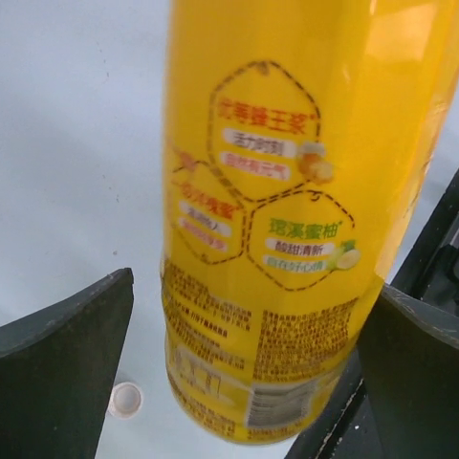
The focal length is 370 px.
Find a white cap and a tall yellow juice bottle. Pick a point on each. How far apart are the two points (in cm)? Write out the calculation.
White cap: at (123, 404), depth ≈ 34.4 cm
Tall yellow juice bottle: at (307, 105), depth ≈ 7.3 cm
Offset in the image plane ≈ 22.1 cm
Depth offset = 34.4 - 7.3 = 27.1 cm
Distance = √(offset in the image plane² + depth offset²) = √(22.1² + 27.1²) = 35.0 cm
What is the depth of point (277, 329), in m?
0.10
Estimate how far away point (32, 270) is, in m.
0.37
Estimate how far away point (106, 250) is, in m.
0.38
